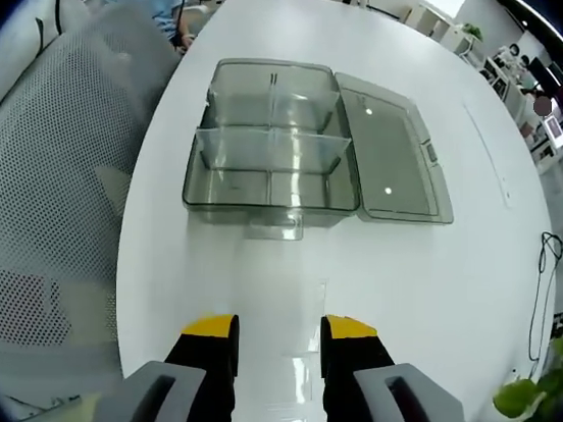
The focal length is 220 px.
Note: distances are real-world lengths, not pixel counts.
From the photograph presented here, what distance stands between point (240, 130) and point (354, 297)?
0.153 metres

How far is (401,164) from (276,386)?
0.740 ft

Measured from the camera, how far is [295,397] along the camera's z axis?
12.5 centimetres

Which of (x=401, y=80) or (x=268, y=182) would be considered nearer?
(x=268, y=182)

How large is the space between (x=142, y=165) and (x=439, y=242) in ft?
1.031

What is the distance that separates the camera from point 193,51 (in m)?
0.249

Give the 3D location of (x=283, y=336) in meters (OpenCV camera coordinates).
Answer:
(0.001, 0.095, 0.143)

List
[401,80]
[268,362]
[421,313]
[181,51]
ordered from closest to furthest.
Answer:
[268,362], [421,313], [181,51], [401,80]

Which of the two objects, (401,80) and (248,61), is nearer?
(248,61)

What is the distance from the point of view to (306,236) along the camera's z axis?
0.562ft

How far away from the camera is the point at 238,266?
0.158 metres

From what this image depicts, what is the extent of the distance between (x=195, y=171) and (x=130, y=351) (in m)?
0.161

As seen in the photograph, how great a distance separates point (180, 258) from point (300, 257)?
9.5 cm

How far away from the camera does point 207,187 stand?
0.564 ft

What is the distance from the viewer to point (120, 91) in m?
0.170

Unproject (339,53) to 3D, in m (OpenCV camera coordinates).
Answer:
(0.095, -0.263, 0.279)

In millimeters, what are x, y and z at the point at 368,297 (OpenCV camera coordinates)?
(73, 72, 160)

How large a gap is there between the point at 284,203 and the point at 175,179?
0.323 feet

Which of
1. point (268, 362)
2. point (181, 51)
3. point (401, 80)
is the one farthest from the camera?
point (401, 80)

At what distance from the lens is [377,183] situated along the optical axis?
0.167 meters

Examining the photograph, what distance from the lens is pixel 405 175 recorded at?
179mm

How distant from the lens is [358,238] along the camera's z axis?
176 millimetres

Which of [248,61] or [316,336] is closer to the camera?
[316,336]
